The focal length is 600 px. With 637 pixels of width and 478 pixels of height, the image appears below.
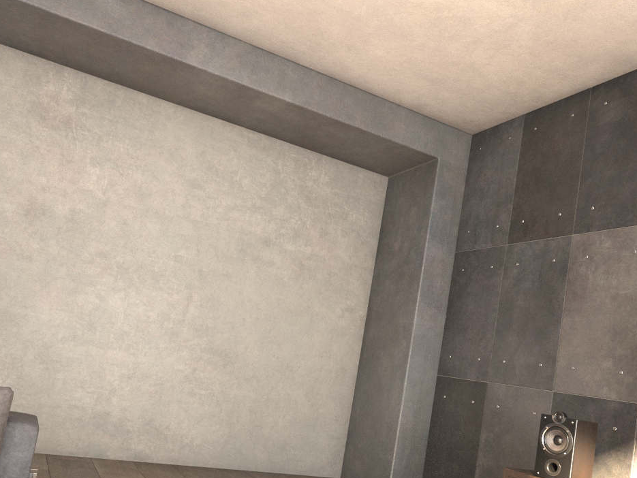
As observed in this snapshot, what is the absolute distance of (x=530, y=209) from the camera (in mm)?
4343

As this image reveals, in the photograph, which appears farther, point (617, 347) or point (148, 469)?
point (148, 469)

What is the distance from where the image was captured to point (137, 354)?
14.6 feet

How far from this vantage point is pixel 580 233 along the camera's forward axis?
389cm

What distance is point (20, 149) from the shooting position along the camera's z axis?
4.28 meters

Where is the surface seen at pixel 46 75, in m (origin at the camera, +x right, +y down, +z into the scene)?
(-1.94, -1.16, 4.43)

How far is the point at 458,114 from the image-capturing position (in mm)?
4861

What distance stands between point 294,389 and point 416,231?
1.67 meters

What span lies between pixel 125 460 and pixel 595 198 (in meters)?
3.73

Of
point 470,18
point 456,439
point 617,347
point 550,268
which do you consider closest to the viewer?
point 617,347

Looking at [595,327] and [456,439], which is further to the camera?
[456,439]

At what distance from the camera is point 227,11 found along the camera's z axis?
4.01 meters

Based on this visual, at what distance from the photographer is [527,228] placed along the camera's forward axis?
4314 millimetres

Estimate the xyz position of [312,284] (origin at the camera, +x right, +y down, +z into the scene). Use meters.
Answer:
(-0.05, 0.40, 5.18)

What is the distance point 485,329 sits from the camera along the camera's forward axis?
14.5 feet

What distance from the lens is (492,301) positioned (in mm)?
4423

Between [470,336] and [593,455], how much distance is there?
59.7 inches

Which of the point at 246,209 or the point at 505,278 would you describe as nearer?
the point at 505,278

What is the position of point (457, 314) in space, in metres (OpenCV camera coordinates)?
(1.10, 0.60, 4.73)

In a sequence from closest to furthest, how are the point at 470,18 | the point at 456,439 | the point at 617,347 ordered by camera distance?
the point at 617,347 < the point at 470,18 < the point at 456,439

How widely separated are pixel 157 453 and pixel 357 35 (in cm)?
330

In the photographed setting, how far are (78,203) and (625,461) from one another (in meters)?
3.91

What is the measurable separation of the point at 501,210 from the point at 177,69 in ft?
8.38
